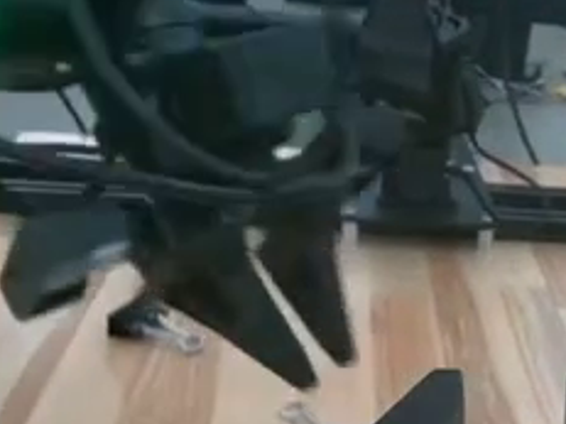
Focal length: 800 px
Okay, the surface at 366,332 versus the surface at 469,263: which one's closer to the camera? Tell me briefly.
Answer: Closer: the surface at 366,332
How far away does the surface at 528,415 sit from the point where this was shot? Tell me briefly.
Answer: I'd estimate 0.427 m.
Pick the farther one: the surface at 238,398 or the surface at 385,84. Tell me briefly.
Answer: It's the surface at 385,84.
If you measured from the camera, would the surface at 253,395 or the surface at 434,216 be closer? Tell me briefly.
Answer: Going with the surface at 253,395.
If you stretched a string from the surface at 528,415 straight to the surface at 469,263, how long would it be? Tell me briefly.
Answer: I get 0.184 m.
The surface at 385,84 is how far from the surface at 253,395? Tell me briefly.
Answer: Estimated: 0.247 m.
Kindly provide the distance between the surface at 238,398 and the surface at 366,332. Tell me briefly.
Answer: Straight line: 0.101 m.
